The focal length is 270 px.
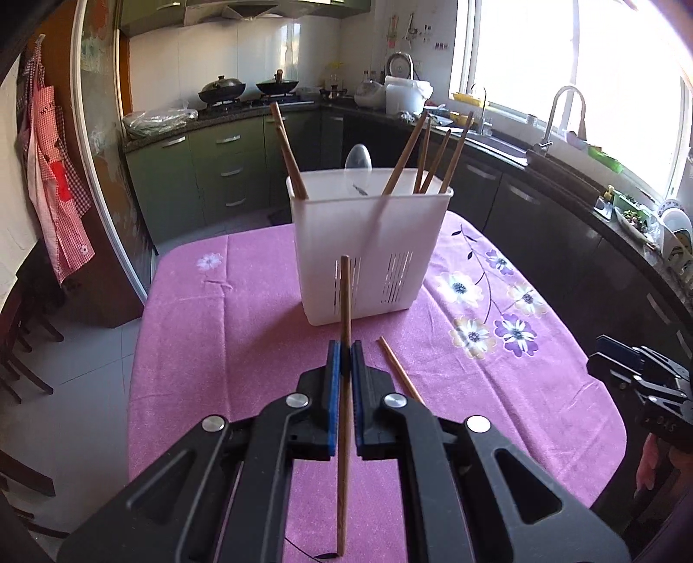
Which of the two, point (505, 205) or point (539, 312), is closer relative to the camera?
point (539, 312)

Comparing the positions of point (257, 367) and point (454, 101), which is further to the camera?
point (454, 101)

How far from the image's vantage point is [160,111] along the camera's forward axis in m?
1.06

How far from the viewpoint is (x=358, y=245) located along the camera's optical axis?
22.9cm

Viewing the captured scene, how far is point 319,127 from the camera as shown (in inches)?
62.12

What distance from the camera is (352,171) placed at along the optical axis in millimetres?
239

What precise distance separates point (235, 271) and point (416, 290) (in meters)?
0.25

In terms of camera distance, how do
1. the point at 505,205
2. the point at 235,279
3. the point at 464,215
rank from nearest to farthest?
the point at 235,279 → the point at 505,205 → the point at 464,215

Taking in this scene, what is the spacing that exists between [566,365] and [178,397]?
1.569ft

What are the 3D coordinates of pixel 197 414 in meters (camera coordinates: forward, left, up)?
(0.210, 0.144, -0.128)

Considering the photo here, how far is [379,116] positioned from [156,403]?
136.7 centimetres

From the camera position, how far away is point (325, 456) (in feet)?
0.20

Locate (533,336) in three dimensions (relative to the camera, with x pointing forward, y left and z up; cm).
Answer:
(29.4, -26.2, -7.3)

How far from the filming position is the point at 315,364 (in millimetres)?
265

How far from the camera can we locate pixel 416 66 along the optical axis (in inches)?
50.83

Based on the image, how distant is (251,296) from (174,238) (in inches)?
63.45

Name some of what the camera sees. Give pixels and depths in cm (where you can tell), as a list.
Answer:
- apron (52, 173)
- wooden chopstick (344, 299)
- pink flowered cloth (217, 329): 28.7 cm
- clear spoon (358, 163)
- white utensil holder (368, 256): 24.1 cm

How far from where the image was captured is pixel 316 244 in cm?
21.7
